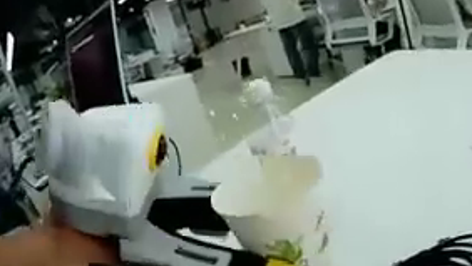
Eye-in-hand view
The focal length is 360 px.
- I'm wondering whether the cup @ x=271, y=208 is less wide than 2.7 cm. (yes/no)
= No
